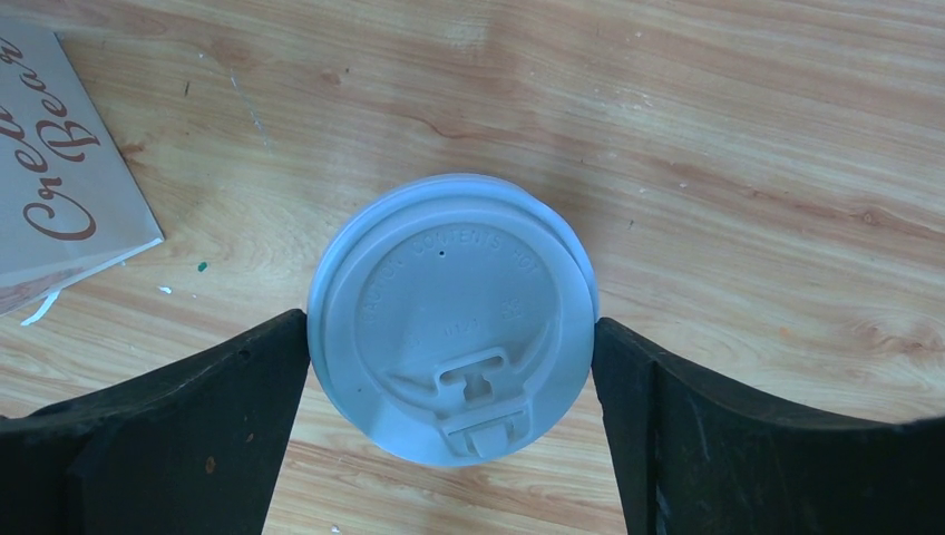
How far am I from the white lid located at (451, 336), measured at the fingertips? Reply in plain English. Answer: From the end effector fingertips to the white lid located at (451, 336) it is 12 mm.
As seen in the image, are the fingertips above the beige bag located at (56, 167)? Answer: No.
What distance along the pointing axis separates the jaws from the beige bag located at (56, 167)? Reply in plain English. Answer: The beige bag located at (56, 167) lies ahead of the gripper tips, along the gripper axis, by 74 mm.
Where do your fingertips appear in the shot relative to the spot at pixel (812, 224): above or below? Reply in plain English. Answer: The fingertips appear below the spot at pixel (812, 224) in the shot.
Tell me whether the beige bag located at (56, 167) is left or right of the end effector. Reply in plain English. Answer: Relative to the gripper, the beige bag located at (56, 167) is on the left.
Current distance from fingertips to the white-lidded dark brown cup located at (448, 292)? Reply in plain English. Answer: The gap from the gripper tips to the white-lidded dark brown cup located at (448, 292) is around 18 mm.
